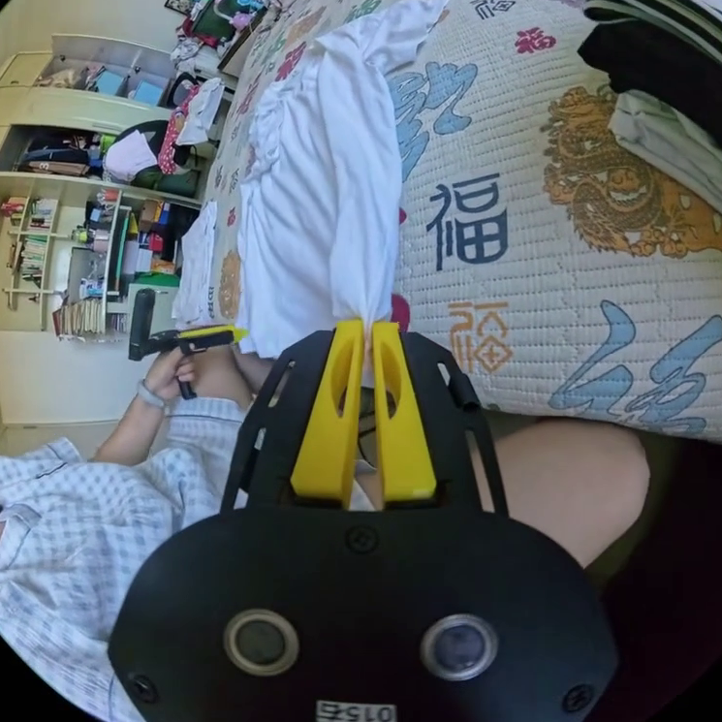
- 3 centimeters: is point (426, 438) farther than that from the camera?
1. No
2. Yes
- 2
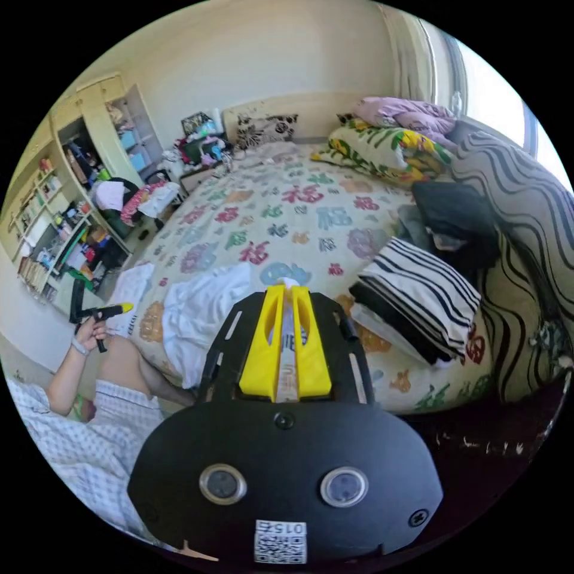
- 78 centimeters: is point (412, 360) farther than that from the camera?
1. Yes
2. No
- 2
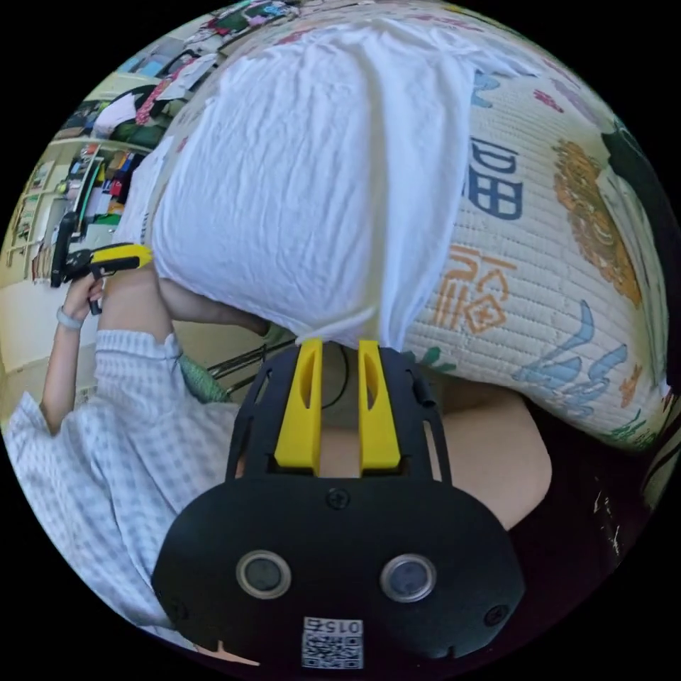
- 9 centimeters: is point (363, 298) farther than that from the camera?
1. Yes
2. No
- 1
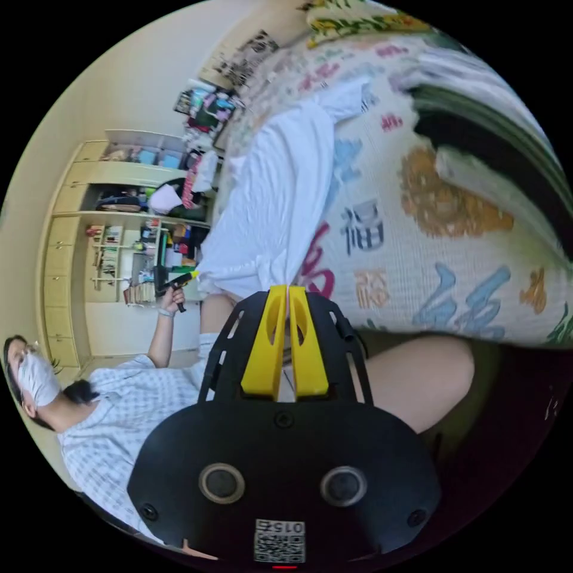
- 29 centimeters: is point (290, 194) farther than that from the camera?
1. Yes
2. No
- 1
